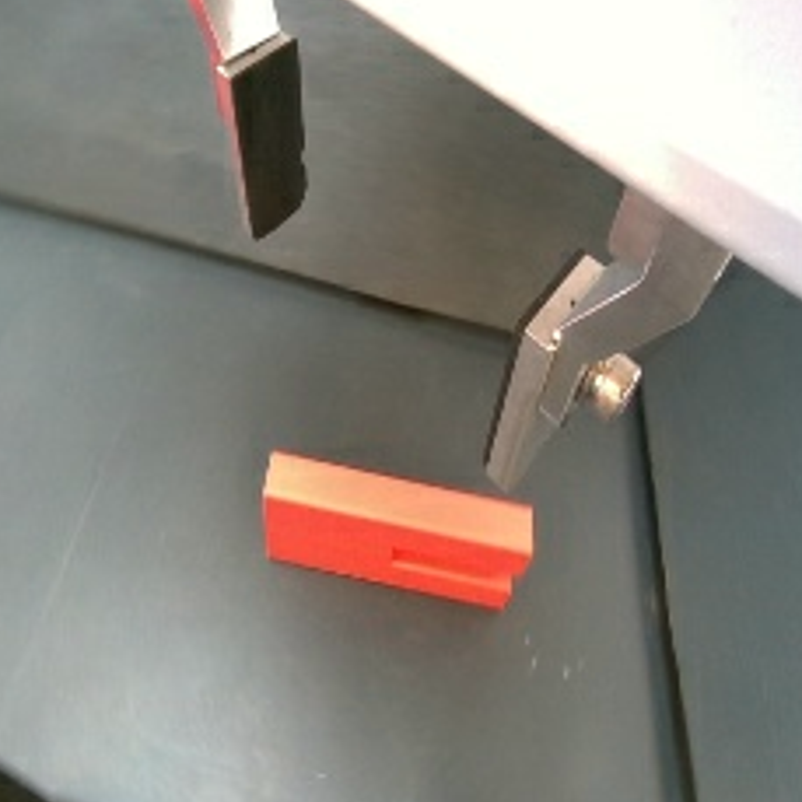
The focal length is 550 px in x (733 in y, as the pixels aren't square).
(1) Give me the range from the camera to the block seen at x=330, y=520. Use a full sentence.
Solution: The distance between the lens and the block seen at x=330, y=520 is 20.4 cm.
(2) What does the block seen at x=330, y=520 measure lengthwise? Use a full sentence.
Solution: A ruler laid along the block seen at x=330, y=520 would read about 9.9 cm.
(3) Do you know how wide the block seen at x=330, y=520 is? Use a full sentence.
Solution: A grasp on the block seen at x=330, y=520 requires a jaw opening of about 3.8 cm.
